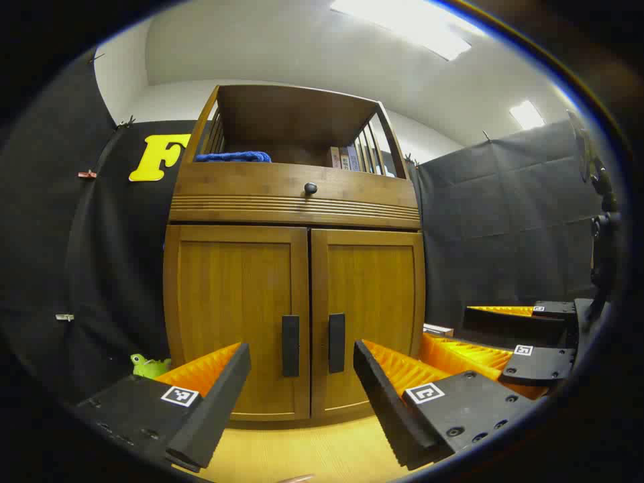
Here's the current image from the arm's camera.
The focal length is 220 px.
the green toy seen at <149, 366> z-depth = 35 cm
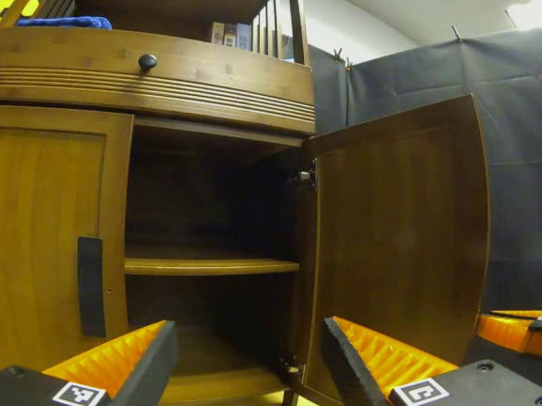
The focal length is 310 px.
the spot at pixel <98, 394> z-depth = 6 cm
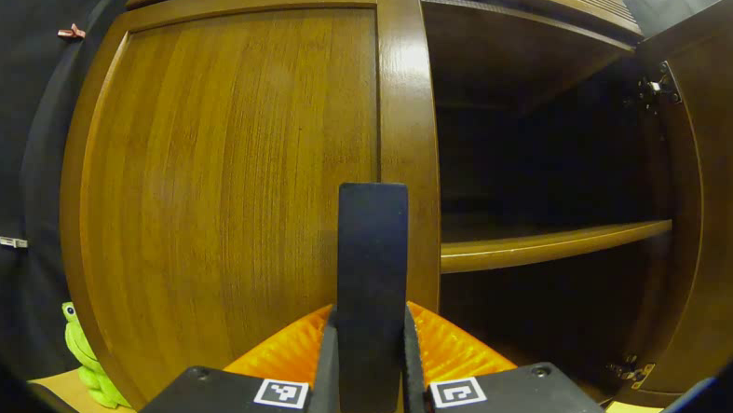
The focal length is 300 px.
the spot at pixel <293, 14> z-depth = 16 cm
